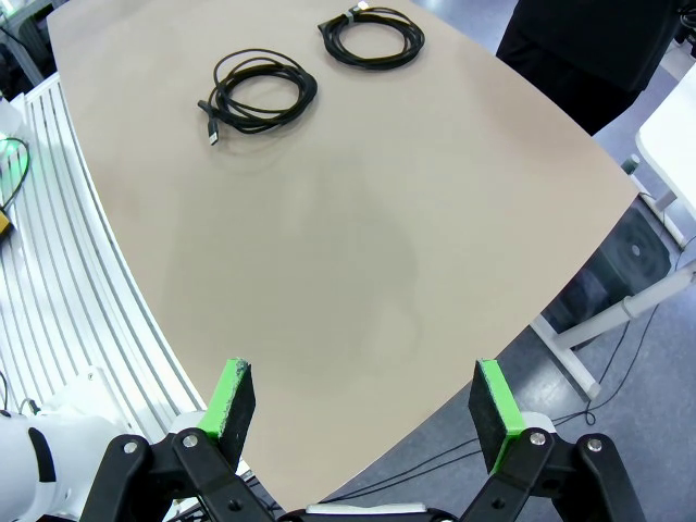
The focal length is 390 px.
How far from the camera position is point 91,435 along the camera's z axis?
0.385 m

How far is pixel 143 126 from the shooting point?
45.8 centimetres

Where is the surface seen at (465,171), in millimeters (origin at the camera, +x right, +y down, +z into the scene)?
(136, -116, 436)

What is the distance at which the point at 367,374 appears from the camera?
1.146 feet

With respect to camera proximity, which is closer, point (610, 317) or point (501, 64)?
point (501, 64)

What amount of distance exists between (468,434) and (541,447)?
1237 mm

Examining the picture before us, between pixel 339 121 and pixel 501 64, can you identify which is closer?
pixel 339 121

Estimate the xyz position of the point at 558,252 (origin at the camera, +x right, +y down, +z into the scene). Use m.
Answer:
(0.236, -0.019, 0.401)

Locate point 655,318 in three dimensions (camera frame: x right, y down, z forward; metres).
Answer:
(1.283, 0.203, 1.283)

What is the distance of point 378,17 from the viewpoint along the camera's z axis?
539 millimetres

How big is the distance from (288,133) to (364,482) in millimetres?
1071

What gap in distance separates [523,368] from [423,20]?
3.642ft

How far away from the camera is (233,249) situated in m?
0.392

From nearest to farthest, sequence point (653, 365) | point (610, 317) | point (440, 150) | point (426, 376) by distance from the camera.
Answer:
point (426, 376)
point (440, 150)
point (610, 317)
point (653, 365)

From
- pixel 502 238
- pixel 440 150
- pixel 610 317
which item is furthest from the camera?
pixel 610 317

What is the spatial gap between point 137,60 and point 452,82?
0.505m

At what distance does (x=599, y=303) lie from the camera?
40.53 inches

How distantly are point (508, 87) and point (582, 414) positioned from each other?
46.49 inches

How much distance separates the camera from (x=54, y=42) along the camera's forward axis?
1.854 feet

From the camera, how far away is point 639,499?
3.345ft

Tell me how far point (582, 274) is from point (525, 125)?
0.768 meters

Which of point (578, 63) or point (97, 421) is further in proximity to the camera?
point (578, 63)

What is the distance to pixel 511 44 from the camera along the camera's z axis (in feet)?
2.437
